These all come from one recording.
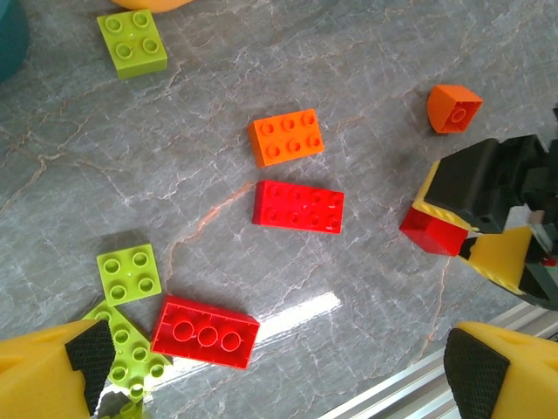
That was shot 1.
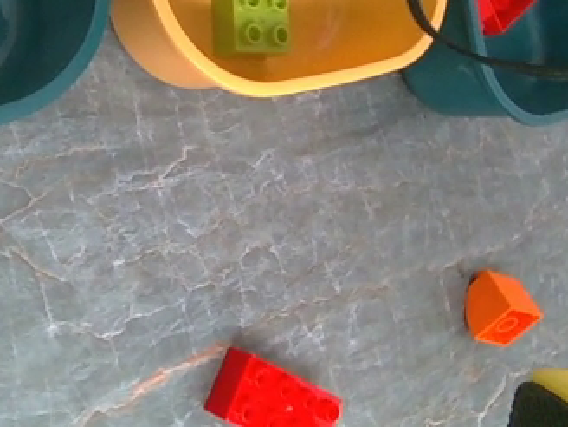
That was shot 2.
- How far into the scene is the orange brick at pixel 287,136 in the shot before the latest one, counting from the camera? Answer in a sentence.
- The orange brick at pixel 287,136 in the shot before the latest one appears at a camera distance of 9.5 inches.
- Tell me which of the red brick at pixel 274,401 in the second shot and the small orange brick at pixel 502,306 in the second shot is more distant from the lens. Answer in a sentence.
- Comparing how far the red brick at pixel 274,401 in the second shot and the small orange brick at pixel 502,306 in the second shot are from the camera, the farther is the small orange brick.
